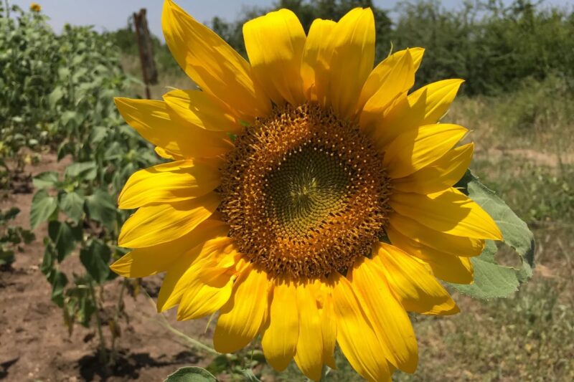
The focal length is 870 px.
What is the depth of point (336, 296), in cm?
55.3
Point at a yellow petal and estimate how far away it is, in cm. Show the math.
Location: (171, 130)
Endpoints: (115, 104), (224, 153)
Size in pixels = √((224 - 115)² + (153 - 104)²) = 120 px
Real size ≈ 7.6 cm
Distance from the camera = focal length × real size / size in pixels = 870 × 7.6 / 120 = 55.1 cm
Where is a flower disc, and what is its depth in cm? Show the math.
Location: (303, 193)
Endpoints: (273, 114), (336, 270)
Size in pixels = √((336 - 273)² + (270 - 114)²) = 168 px
Real size ≈ 11.4 cm
Distance from the camera = focal length × real size / size in pixels = 870 × 11.4 / 168 = 59.0 cm
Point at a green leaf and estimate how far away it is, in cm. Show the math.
Location: (511, 236)
Endpoints: (471, 173), (504, 296)
Size in pixels = √((504 - 471)² + (296 - 173)²) = 127 px
Real size ≈ 8.5 cm
Distance from the camera = focal length × real size / size in pixels = 870 × 8.5 / 127 = 58.2 cm
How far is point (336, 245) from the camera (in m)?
0.58
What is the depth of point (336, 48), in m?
0.52
